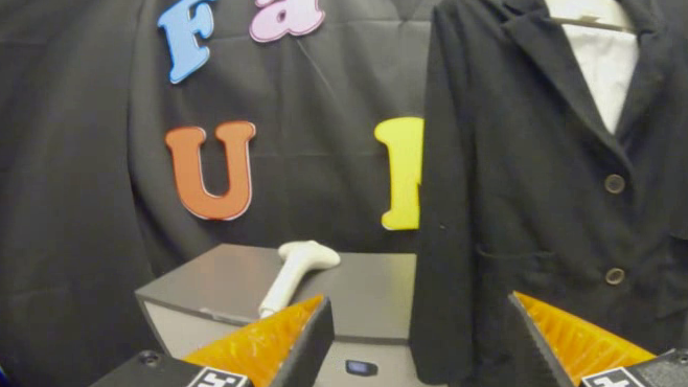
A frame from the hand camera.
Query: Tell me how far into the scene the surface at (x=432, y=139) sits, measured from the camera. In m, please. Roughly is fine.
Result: 0.35 m.
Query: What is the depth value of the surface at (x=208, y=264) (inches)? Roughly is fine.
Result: 25 in.
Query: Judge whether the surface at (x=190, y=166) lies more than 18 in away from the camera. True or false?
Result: True.
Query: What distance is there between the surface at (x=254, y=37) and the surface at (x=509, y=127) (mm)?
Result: 729 mm.
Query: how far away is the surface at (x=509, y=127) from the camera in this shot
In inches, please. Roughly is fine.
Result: 12 in.
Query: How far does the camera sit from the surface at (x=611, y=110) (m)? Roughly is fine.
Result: 0.29 m.
